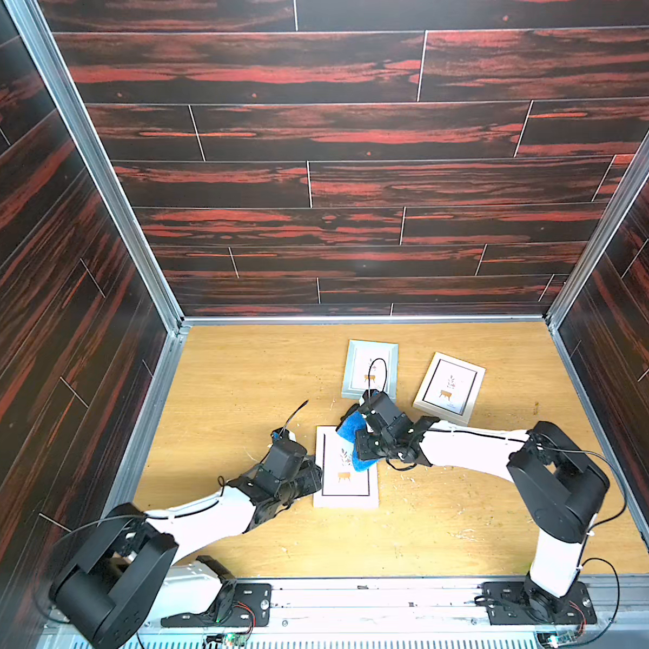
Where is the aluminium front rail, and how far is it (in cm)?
(328, 613), 75.1 cm
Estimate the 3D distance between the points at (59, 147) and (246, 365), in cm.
62.4
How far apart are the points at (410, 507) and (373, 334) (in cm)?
52.3
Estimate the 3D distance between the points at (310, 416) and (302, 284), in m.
0.390
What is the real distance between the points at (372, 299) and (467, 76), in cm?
60.2
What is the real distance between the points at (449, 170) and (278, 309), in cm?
62.3
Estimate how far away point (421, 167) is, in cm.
88.5
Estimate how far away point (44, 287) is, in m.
0.730
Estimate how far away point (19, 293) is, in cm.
67.6
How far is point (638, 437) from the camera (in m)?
0.908
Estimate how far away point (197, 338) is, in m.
1.220
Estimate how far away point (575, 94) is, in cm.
77.5
